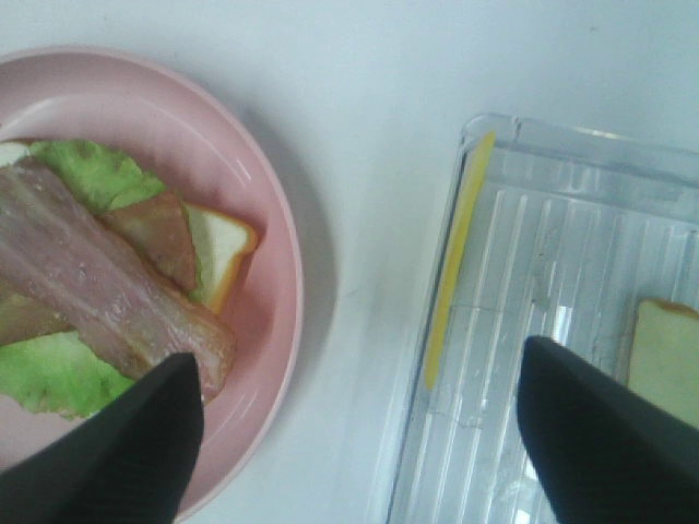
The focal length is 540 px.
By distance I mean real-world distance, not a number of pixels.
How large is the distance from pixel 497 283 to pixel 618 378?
0.067 m

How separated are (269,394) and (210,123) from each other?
0.389ft

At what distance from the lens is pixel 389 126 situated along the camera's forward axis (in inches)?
9.95

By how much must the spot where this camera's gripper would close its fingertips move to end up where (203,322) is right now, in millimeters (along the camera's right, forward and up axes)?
(-58, 97, 0)

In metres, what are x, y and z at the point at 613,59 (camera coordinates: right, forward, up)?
(0.119, 0.249, 0.083)

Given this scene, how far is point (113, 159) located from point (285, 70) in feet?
0.284

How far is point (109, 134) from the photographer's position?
0.251 metres

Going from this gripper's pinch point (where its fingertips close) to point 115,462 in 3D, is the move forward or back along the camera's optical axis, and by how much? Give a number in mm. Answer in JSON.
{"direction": "back", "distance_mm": 40}

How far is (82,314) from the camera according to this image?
0.226 m

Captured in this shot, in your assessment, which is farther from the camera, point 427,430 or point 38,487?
point 427,430

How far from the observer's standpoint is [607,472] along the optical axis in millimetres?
84

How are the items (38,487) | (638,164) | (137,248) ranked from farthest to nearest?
(137,248), (638,164), (38,487)

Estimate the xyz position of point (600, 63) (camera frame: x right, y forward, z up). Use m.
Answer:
(0.113, 0.249, 0.081)

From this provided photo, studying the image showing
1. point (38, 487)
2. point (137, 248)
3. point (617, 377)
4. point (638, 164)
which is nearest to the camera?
point (38, 487)

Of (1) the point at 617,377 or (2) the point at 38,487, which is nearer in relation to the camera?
(2) the point at 38,487

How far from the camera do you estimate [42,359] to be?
231mm

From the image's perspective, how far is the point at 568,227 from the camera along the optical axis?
24.7 cm

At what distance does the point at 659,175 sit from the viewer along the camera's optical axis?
7.97 inches

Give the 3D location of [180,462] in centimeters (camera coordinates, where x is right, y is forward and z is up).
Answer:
(-3.3, 10.6, -4.2)

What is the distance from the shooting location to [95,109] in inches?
9.79

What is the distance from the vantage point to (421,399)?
248 millimetres

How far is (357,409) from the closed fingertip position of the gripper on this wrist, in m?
0.138

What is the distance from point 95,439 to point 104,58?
0.190 m

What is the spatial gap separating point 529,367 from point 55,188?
203mm

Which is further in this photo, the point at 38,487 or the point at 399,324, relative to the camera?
the point at 399,324

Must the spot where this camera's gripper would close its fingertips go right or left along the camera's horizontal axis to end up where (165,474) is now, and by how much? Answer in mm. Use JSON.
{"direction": "left", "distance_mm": 33}

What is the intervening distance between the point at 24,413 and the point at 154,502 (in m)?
0.195
